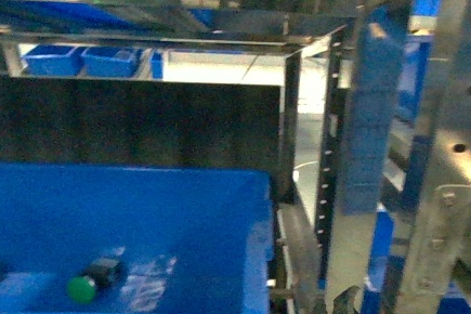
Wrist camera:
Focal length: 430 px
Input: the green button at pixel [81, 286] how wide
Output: About 3.6 centimeters across.
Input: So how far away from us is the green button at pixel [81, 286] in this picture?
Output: Looks like 55.0 centimeters.
